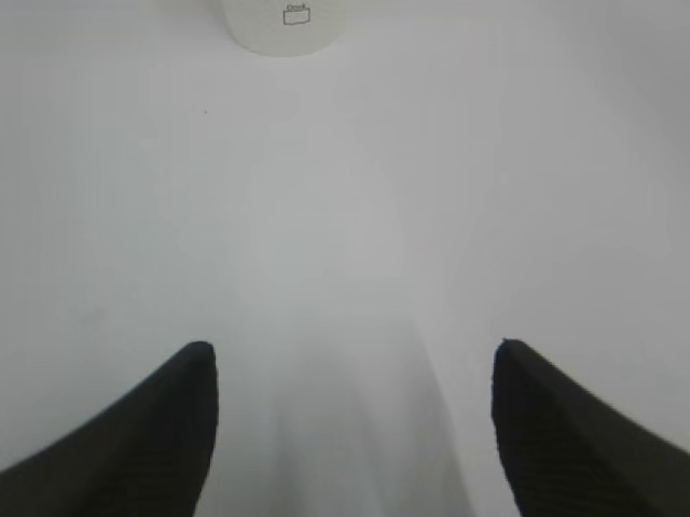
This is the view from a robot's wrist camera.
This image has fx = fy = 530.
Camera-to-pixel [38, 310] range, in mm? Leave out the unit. 173
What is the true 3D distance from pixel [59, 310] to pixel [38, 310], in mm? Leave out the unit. 7
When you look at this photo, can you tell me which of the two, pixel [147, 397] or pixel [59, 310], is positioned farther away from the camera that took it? pixel [59, 310]
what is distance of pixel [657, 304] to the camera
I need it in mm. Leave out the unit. 181
